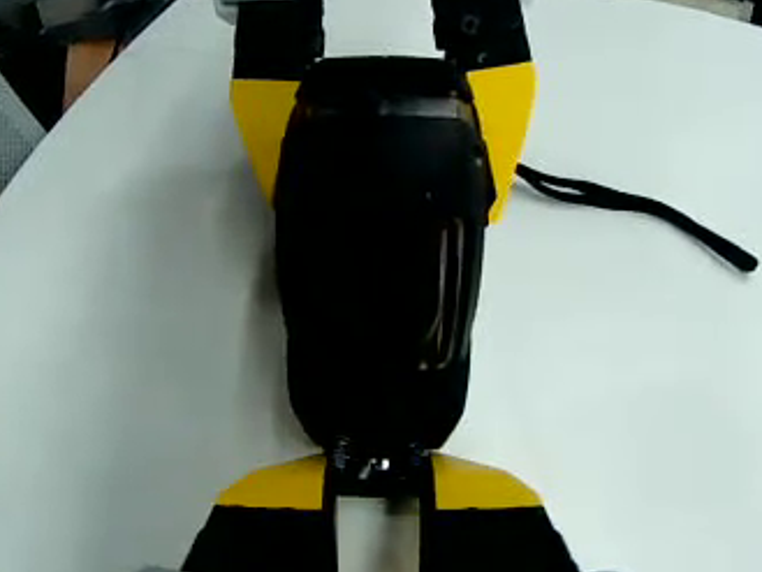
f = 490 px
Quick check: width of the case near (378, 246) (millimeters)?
41 mm wide.
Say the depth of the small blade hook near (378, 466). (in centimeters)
Roughly 10.6 cm.
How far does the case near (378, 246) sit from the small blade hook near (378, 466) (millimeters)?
Around 54 mm.
